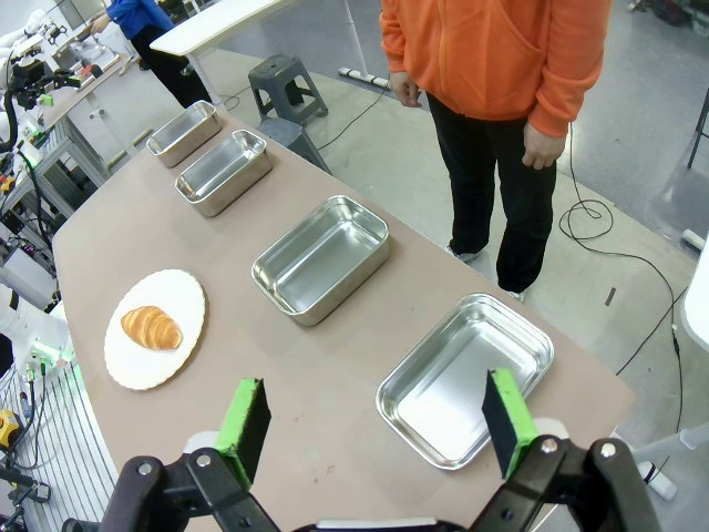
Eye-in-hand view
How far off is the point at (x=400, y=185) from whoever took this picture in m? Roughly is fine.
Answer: around 1.9 meters
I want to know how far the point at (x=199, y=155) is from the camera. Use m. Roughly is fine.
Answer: around 0.9 meters
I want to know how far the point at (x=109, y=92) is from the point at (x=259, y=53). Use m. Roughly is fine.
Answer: around 1.6 meters
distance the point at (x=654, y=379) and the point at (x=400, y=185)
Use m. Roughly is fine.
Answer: around 1.4 meters
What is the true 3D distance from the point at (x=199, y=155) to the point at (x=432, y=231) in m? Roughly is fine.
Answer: around 1.1 meters
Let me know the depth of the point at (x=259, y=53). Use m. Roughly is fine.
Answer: around 3.1 meters
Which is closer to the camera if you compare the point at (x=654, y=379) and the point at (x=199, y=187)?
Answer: the point at (x=199, y=187)
